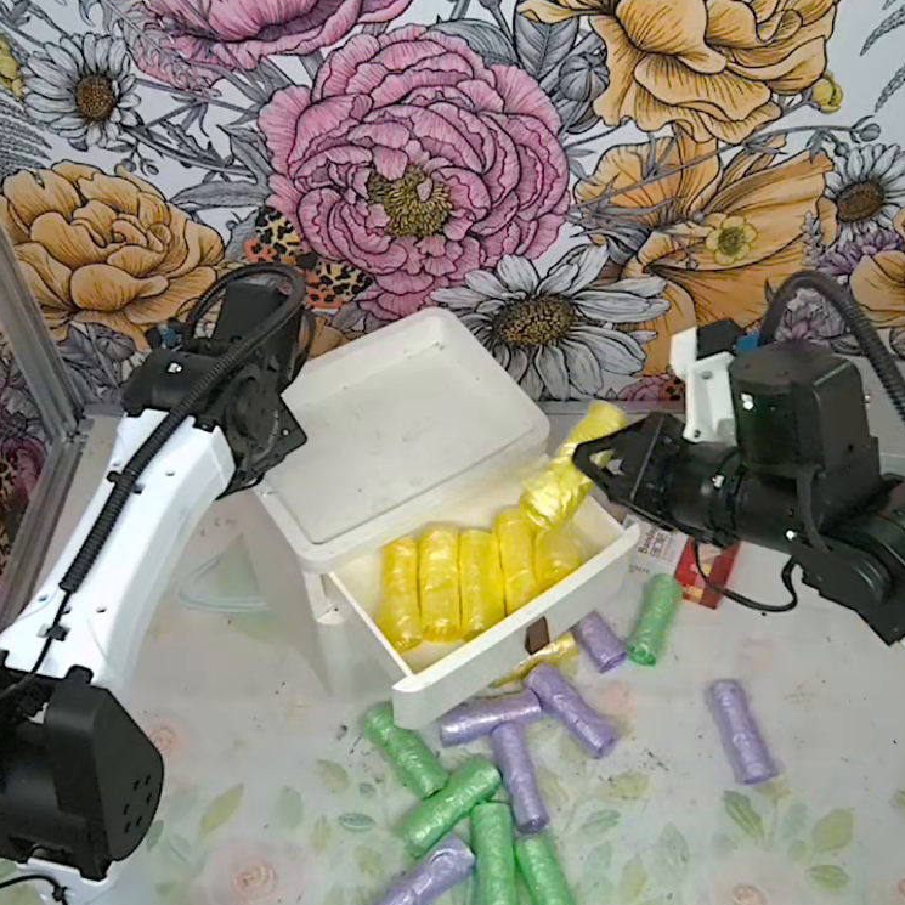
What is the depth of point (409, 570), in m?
0.846
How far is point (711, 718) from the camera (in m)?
0.959
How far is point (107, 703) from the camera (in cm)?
46.8
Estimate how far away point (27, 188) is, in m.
1.028
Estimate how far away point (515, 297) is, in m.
1.146
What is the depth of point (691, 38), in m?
0.909
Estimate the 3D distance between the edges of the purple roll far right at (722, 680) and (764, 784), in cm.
10.8
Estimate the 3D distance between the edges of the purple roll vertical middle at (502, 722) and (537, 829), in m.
0.109
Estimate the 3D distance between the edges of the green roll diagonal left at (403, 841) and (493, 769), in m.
0.106
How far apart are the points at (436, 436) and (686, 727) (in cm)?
40.0
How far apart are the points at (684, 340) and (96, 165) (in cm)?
70.5
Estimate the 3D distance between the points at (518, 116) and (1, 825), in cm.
80.1
